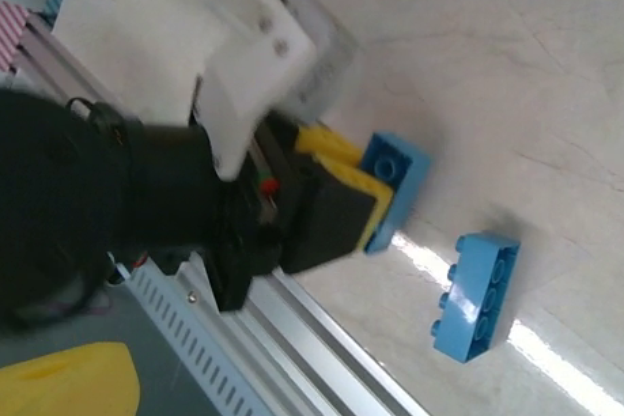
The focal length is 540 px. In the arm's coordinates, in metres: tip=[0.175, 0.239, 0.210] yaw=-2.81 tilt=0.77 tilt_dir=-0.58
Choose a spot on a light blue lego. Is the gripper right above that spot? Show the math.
Light blue lego: pixel (471, 306)
Where the gripper would land: (608, 278)
Gap right in the image: about -0.063 m
Gap up in the image: about -0.013 m
Image right, in the arm's axes = (cos(yaw), sin(yaw)) = (cos(-2.81), sin(-2.81)) = (-0.946, -0.326)
Image up, in the arm's axes = (-sin(yaw), cos(yaw)) = (0.326, -0.946)
Move = gap right * image right + gap up * image up = -0.063 * (-0.946, -0.326) + (-0.013) * (0.326, -0.946) = (0.055, 0.033) m
New position = tip + move = (0.175, 0.239) + (0.055, 0.033) = (0.230, 0.272) m
Distance to move = sqrt(0.055^2 + 0.033^2) = 0.064 m
Lined up (within 0.02 m)? 0.064 >= 0.02, so no
